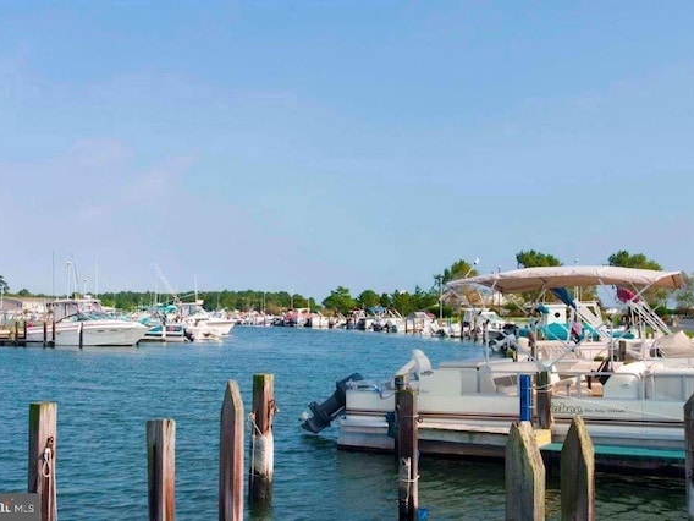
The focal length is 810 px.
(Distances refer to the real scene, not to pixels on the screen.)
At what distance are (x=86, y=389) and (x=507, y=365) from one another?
28.1 meters

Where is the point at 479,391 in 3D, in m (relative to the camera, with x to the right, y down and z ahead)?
(3.80, 3.77, 23.13)

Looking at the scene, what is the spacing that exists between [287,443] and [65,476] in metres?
7.61

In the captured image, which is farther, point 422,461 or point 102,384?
point 102,384

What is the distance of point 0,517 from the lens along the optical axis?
12226mm

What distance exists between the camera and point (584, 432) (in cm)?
1075

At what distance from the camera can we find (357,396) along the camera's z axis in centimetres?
2353

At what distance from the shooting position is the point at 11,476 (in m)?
22.2

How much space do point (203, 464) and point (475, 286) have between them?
9876mm

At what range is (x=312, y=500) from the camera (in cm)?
1967

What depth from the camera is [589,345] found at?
33.2m

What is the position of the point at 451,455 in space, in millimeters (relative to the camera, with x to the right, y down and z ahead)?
(2820, 5262, 21785)

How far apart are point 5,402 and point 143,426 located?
435 inches

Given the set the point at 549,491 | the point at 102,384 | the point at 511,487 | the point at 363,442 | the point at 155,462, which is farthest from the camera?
the point at 102,384

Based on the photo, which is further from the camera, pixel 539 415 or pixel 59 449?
pixel 59 449

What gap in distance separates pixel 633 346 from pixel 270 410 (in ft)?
68.2

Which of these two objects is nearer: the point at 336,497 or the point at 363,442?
the point at 336,497

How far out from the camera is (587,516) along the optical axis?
1067 cm

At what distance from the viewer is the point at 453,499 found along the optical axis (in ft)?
62.9

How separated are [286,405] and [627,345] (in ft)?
51.1

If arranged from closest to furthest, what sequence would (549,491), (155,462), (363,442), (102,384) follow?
(155,462)
(549,491)
(363,442)
(102,384)

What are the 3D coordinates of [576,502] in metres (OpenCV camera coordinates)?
(3.03, 3.19, 10.66)

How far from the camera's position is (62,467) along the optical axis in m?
23.1
